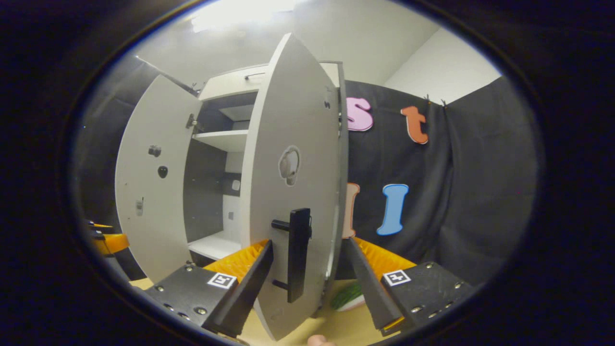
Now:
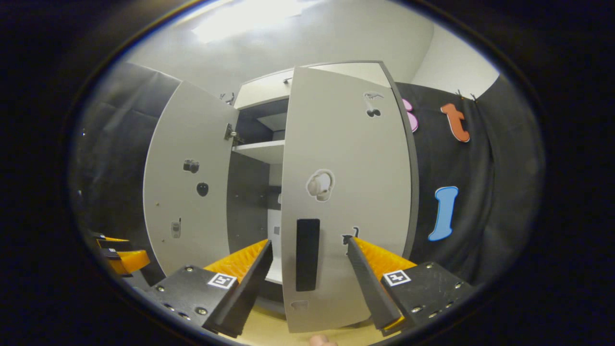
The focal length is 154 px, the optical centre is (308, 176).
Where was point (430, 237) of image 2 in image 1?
[379, 231]
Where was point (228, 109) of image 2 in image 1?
[193, 100]
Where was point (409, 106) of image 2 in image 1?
[367, 106]
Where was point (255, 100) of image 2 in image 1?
[219, 93]
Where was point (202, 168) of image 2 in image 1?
[163, 153]
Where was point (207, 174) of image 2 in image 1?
[168, 158]
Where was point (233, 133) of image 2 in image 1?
[194, 122]
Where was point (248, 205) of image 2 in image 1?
[204, 189]
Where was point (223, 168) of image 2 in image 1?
[182, 154]
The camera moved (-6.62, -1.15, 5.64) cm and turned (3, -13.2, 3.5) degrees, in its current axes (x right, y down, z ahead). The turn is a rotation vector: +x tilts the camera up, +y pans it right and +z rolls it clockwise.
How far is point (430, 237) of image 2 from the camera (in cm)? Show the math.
Match in image 1: (379, 231)
Lens distortion: too large to triangulate
Depth ≈ 54.6 cm
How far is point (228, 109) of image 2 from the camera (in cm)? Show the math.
Match in image 1: (193, 100)
Lens distortion: too large to triangulate
Depth ≈ 40.7 cm
